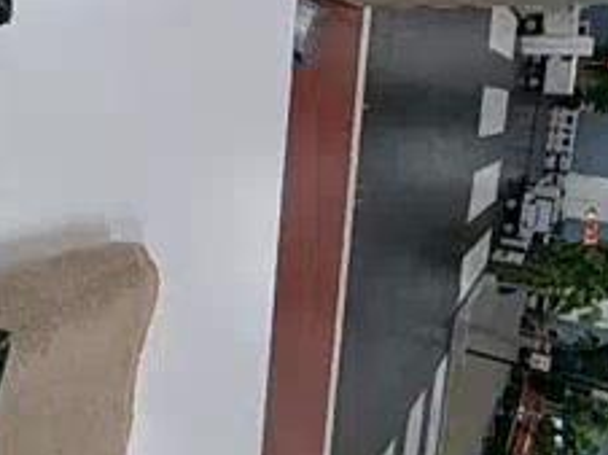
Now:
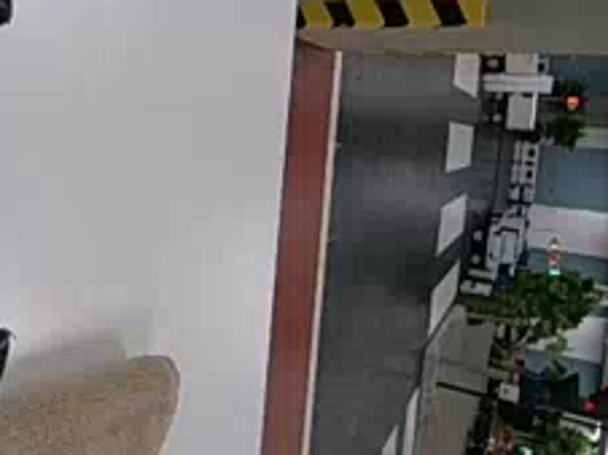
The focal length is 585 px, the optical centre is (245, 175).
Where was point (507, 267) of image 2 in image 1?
[541, 236]
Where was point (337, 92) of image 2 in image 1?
[365, 53]
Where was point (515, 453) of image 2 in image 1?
[545, 423]
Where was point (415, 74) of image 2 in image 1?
[448, 34]
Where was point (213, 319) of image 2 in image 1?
[207, 247]
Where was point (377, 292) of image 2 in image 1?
[405, 258]
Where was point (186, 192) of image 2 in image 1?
[170, 99]
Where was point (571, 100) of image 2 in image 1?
out of view
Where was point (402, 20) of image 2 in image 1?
out of view
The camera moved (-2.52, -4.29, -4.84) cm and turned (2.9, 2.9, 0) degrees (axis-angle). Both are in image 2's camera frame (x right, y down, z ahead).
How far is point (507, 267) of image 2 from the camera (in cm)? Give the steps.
Match in image 1: (541, 236)
Lens distortion: small
Without the rotation = (541, 236) rotated by (-2.9, -2.9, 0) degrees = (506, 264)
Shift in y = 264 - 267 = -3 px, too small to triangulate
Depth by eye ≈ 894.4 cm
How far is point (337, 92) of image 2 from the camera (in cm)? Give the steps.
Match in image 1: (365, 53)
Lens distortion: small
Without the rotation = (365, 53) rotated by (-2.9, -2.9, 0) degrees = (333, 85)
Shift in y = 85 - 92 = -7 px, too small to triangulate
Depth by eye ≈ 317.2 cm
